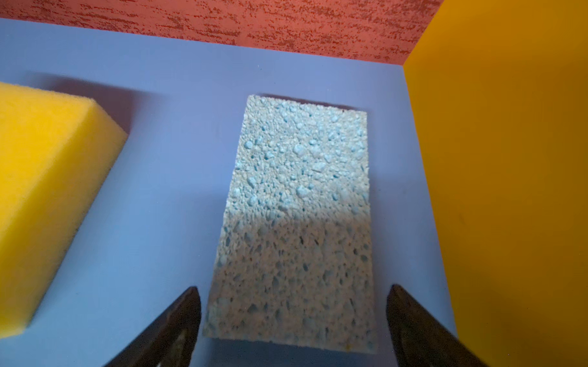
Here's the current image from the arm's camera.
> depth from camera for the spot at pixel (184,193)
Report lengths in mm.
Its depth is about 123 millimetres.
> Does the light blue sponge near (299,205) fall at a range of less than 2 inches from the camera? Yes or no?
No
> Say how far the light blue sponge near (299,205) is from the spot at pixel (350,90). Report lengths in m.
0.097 metres
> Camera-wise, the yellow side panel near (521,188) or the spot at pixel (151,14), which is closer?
It's the yellow side panel near (521,188).
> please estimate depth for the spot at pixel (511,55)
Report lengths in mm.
Maybe 94 millimetres.
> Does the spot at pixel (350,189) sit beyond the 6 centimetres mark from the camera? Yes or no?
Yes
